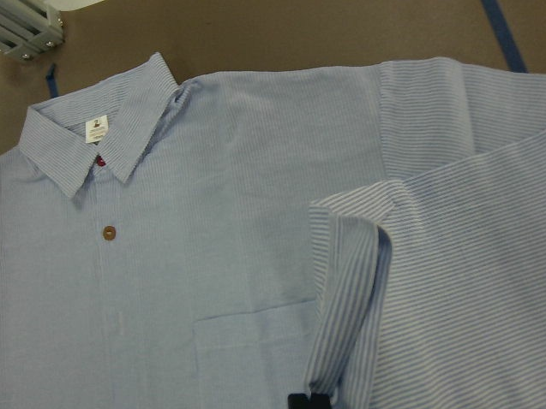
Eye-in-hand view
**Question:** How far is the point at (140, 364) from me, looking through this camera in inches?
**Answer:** 12.8 inches

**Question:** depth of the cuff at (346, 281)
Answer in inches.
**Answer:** 6.7 inches

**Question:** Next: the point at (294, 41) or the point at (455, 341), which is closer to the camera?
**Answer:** the point at (455, 341)

